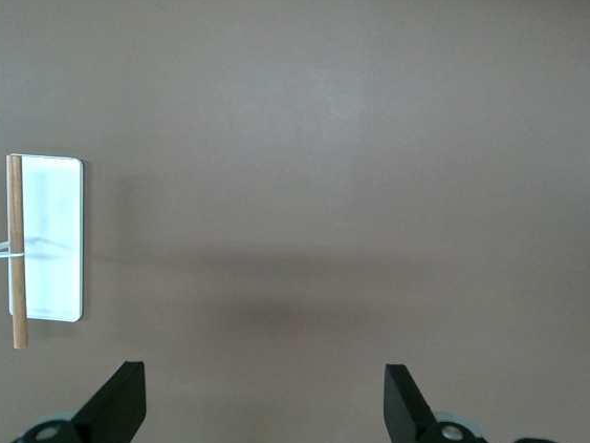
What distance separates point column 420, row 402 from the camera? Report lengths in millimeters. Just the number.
122
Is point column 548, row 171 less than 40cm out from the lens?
No.
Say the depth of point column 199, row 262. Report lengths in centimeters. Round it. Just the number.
59
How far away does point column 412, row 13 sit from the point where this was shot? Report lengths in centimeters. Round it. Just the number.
53
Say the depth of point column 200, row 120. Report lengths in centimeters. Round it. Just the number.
56
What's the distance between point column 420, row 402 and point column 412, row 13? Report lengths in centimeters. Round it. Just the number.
54
